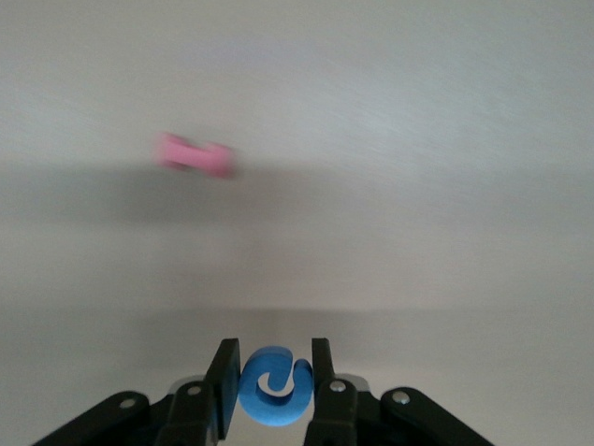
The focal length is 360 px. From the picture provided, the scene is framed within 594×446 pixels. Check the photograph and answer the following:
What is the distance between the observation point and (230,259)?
183mm

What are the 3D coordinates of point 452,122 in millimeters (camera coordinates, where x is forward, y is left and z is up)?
(173, -75, 48)

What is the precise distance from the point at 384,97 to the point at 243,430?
0.19m

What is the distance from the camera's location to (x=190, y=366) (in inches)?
7.61

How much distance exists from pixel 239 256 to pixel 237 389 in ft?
0.20

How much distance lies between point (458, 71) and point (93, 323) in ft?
0.73

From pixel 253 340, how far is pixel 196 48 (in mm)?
147

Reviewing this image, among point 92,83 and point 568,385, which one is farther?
point 568,385

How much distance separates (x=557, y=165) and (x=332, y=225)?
11.6 centimetres

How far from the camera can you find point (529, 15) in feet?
0.54

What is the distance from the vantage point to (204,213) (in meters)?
0.18

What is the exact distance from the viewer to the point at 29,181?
17.4cm

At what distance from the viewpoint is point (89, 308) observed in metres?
0.19

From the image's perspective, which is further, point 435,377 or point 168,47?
point 435,377

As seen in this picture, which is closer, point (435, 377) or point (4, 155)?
point (4, 155)

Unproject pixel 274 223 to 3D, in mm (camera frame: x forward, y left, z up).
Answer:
(180, 11, 0)

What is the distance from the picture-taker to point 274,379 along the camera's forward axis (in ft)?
0.49

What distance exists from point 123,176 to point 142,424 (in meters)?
0.11

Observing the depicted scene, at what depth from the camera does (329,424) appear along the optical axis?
9.0cm

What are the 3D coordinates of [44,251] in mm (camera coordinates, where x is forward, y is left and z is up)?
(181, 127, -14)

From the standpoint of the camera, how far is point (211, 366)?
134 mm
